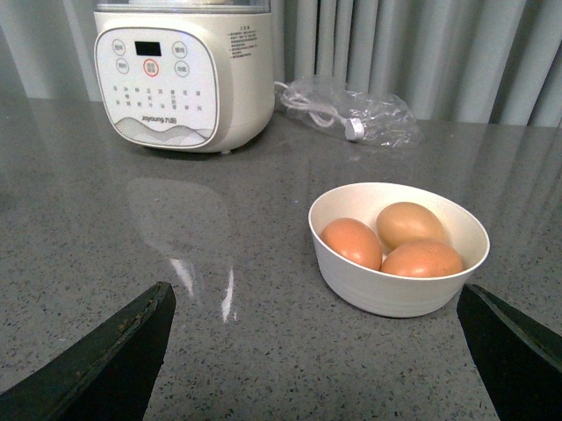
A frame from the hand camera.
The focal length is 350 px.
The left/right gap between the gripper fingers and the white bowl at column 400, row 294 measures 61 mm right.
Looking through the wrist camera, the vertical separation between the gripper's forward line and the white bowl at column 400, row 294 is 71 mm down.
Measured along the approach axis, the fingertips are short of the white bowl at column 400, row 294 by 76 mm.
